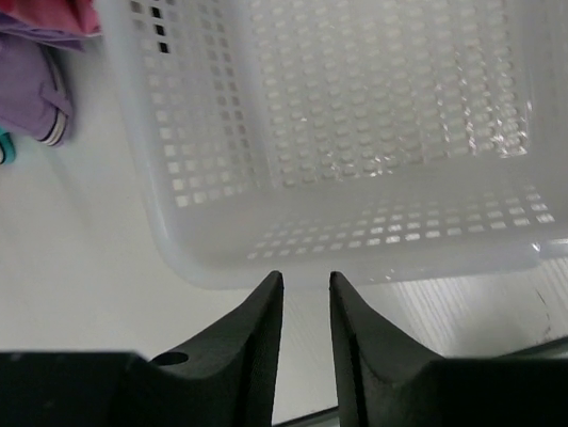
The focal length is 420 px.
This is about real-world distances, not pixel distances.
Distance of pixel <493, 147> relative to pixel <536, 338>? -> around 13.6 cm
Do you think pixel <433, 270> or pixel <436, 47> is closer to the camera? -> pixel <433, 270>
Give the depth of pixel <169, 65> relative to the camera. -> around 26.6 cm
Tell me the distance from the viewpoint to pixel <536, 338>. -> around 27.5 cm
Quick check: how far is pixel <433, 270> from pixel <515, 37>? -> around 16.7 cm
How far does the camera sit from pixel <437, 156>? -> around 28.3 cm
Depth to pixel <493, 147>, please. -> around 26.9 cm
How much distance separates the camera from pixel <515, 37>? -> around 25.5 cm
